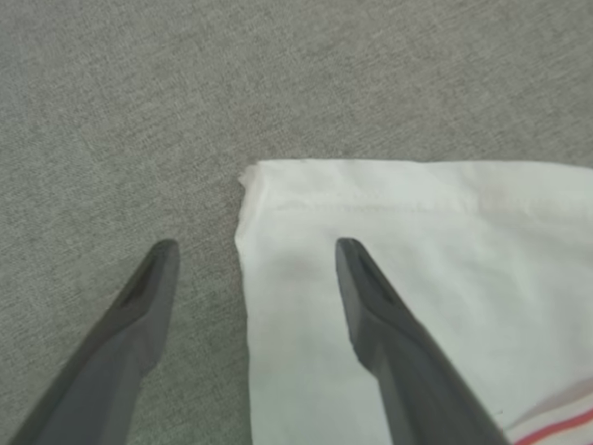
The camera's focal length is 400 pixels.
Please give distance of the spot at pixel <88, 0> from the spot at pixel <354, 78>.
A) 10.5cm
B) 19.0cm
A
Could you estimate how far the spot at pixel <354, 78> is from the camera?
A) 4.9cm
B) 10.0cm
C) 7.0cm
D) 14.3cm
D
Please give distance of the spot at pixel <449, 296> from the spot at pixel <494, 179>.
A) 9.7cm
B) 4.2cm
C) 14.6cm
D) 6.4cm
B
